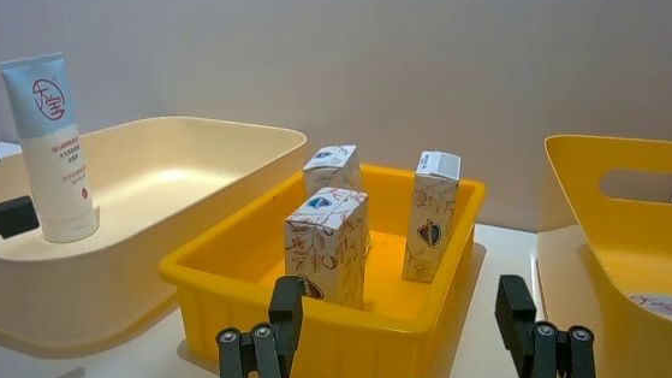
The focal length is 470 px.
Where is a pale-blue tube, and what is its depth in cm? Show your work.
Position in the image: (51, 148)
Opposite edges: (30, 58), (71, 241)
Size in pixels = sqrt((71 - 30)^2 + (241 - 58)^2) = 188 px
Physical size: about 17.5 cm
Depth = focal length * physical size / size in pixels = 470 * 17.5 / 188 = 43.8 cm
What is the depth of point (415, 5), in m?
0.473
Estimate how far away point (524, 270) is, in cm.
44.0
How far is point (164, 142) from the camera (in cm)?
63.4
